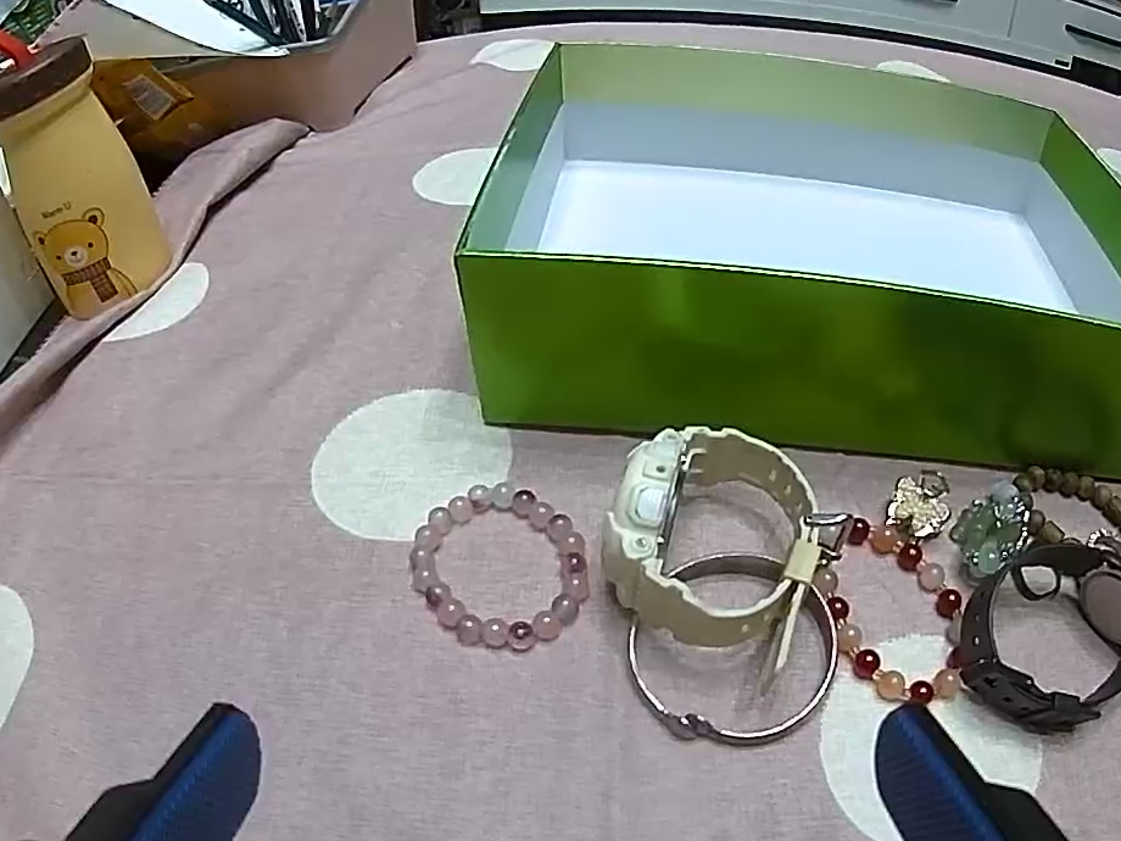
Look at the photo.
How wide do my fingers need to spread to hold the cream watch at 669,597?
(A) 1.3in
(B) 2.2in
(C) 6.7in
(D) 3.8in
B
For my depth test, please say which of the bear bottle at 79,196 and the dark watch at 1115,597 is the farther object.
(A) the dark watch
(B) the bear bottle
B
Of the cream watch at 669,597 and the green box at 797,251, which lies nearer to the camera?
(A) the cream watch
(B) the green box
A
